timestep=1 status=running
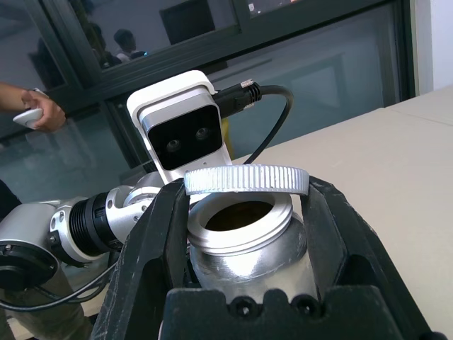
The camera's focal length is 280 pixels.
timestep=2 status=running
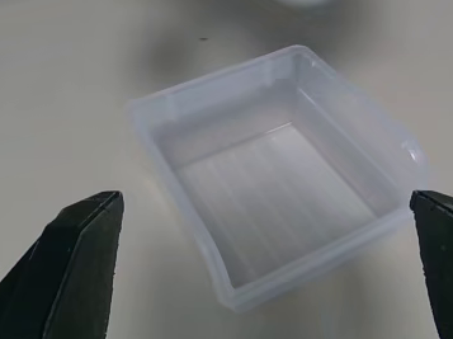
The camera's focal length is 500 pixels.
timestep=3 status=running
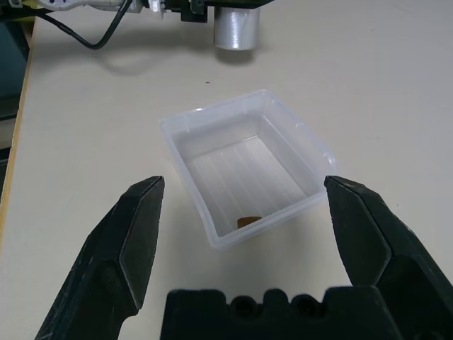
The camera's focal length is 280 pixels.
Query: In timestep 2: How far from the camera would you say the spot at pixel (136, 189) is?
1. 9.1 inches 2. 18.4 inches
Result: 1. 9.1 inches
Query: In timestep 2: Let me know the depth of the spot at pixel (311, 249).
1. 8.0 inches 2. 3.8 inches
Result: 1. 8.0 inches
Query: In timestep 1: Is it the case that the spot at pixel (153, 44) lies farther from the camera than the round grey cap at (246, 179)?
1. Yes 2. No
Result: 1. Yes
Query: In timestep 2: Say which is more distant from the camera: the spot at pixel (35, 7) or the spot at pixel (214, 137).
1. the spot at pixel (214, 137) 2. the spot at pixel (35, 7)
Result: 2. the spot at pixel (35, 7)
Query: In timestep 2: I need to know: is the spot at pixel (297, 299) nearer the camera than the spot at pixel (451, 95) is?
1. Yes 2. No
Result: 1. Yes
